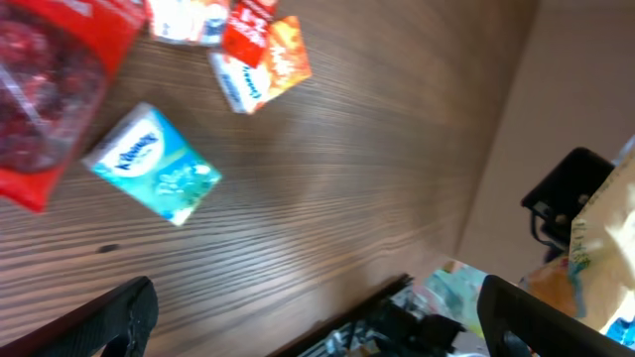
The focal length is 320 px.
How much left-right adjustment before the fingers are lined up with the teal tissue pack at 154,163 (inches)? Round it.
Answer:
4 left
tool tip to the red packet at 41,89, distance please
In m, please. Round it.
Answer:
0.15
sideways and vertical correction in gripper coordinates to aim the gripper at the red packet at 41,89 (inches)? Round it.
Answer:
5 left and 2 up
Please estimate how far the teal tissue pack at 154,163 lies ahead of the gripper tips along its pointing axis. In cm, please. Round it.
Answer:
12
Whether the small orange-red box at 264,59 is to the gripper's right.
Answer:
no
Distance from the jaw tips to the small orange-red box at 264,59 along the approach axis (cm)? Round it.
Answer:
18
